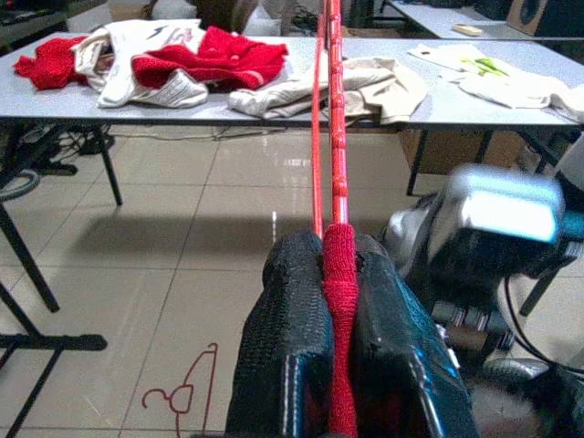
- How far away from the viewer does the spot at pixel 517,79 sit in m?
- approx. 0.868 m
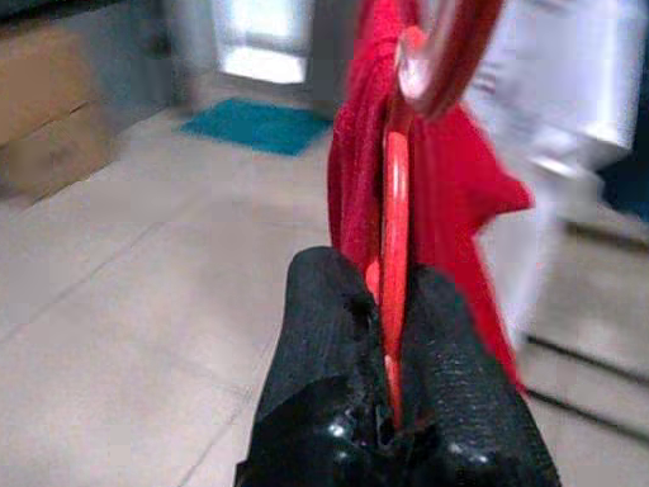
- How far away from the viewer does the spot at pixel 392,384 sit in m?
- approx. 0.069 m
